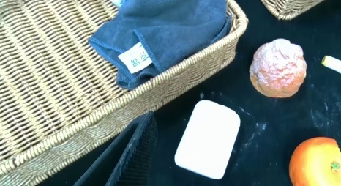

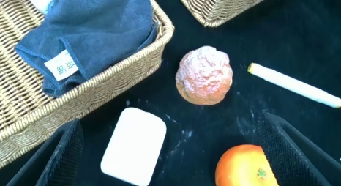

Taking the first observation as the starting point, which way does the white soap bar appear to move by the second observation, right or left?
left
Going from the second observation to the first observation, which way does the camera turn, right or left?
left
